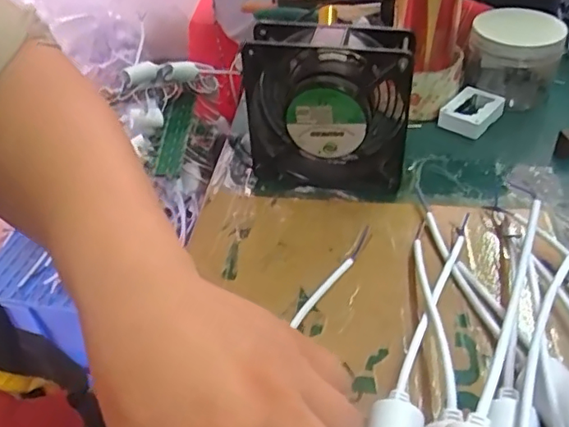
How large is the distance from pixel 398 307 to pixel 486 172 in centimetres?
16.8

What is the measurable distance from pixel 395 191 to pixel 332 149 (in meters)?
0.061

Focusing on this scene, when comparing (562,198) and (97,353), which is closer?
(97,353)

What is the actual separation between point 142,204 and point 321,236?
15.5cm

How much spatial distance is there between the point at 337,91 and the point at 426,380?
20.5 cm

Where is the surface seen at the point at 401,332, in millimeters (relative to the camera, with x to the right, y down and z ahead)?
(71, 71, 338)

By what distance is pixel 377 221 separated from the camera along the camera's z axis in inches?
16.54

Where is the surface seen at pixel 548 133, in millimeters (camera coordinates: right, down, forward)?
(235, -71, 494)

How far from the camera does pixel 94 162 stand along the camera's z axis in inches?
12.22

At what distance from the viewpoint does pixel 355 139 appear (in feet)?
1.380

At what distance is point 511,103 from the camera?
0.520 metres

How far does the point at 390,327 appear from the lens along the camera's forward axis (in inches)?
13.41

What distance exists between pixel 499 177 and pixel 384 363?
20.6 cm

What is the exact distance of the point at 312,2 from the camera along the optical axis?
68.2 cm

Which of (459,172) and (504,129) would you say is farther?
(504,129)

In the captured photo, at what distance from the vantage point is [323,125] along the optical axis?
41.9 centimetres

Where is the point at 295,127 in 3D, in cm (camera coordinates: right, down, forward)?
(0.8, -6.5, 42.6)

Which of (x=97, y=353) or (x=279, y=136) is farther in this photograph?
(x=279, y=136)

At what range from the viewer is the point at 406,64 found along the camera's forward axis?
36.8 centimetres

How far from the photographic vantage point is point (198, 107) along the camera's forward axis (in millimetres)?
892

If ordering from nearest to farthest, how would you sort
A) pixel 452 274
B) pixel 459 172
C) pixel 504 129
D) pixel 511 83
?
pixel 452 274, pixel 459 172, pixel 504 129, pixel 511 83

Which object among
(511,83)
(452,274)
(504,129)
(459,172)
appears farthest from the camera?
(511,83)

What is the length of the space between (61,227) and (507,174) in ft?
1.109
